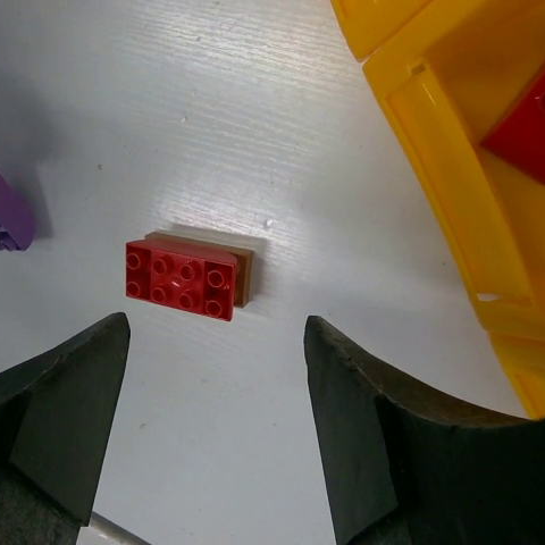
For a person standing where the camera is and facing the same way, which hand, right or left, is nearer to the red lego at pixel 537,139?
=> right
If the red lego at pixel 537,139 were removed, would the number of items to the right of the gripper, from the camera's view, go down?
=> yes
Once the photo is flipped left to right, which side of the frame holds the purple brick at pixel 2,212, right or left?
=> right
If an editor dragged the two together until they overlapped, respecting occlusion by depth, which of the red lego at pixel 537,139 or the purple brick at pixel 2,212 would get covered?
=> the purple brick
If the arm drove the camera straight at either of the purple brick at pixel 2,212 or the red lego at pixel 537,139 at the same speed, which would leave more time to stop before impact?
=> the purple brick
